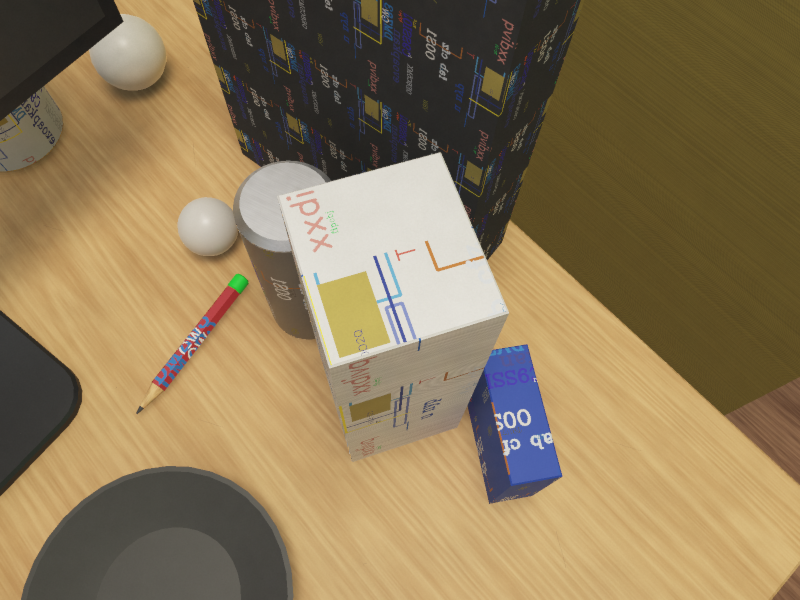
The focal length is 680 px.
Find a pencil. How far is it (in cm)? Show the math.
Pixel: (194, 339)
Edges: (136, 413), (243, 276)
Apparent span = sqrt((243 - 136)^2 + (413 - 276)^2) = 174 px
True span: about 11.0 cm
Depth = focal length * true span / apparent span = 680 * 11.0 / 174 = 43.0 cm
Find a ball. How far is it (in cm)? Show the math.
Pixel: (207, 226)
Edges: (198, 198), (214, 255)
Apparent span = sqrt((214 - 198)^2 + (255 - 198)^2) = 59 px
True span: about 3.8 cm
Depth = focal length * true span / apparent span = 680 * 3.8 / 59 = 43.8 cm
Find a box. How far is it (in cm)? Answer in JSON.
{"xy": [512, 427], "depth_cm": 35.0}
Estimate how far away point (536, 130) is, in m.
0.355
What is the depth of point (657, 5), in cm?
66.3
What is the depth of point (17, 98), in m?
0.350
